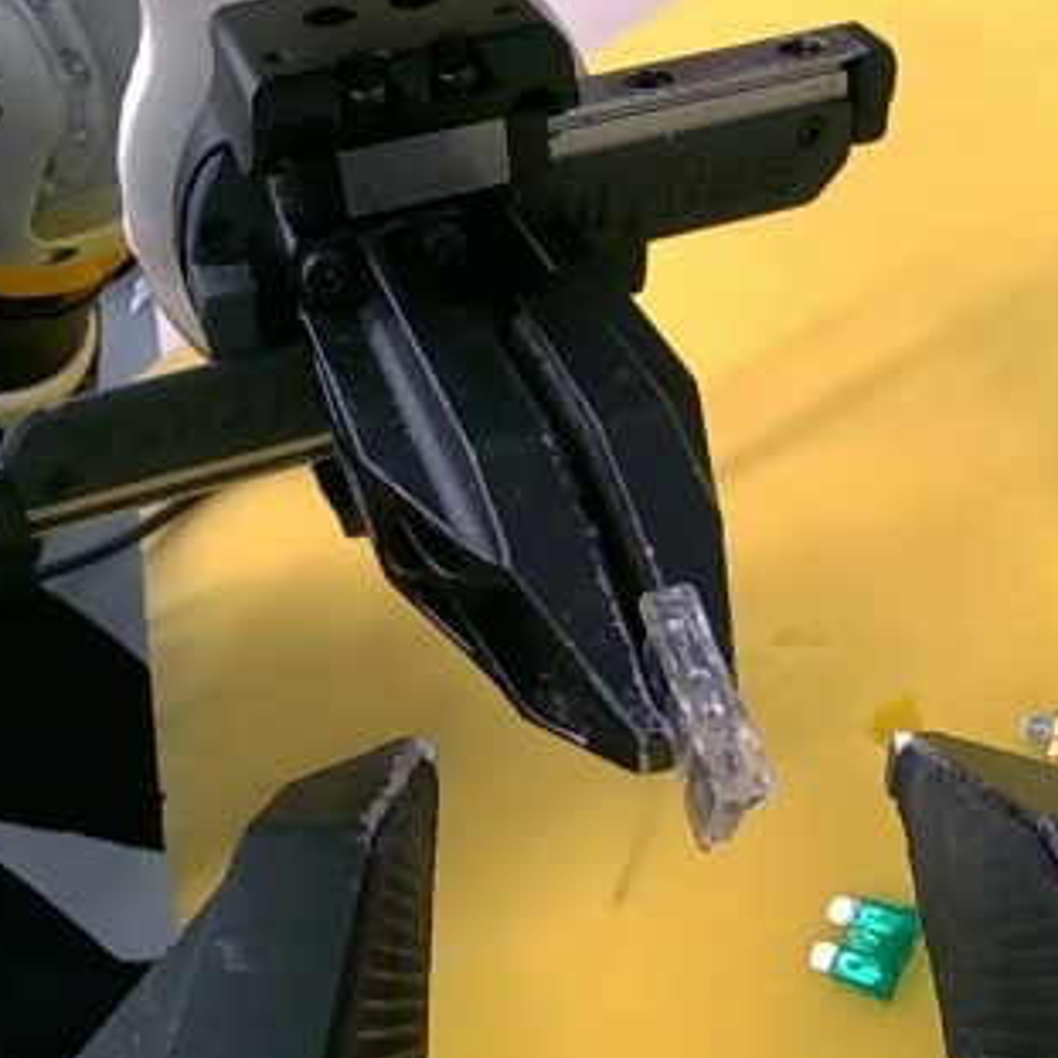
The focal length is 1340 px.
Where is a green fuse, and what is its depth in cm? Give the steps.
Location: (882, 930)
Edge pixels: (849, 984), (882, 902)
Apparent size = √((882 − 849)² + (984 − 902)²) = 88 px
Physical size ≈ 1.7 cm
Depth = focal length × physical size ÷ apparent size = 1340 × 1.7 ÷ 88 = 25.9 cm
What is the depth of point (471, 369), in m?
0.134
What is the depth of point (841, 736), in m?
0.285
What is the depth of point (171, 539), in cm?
44.8
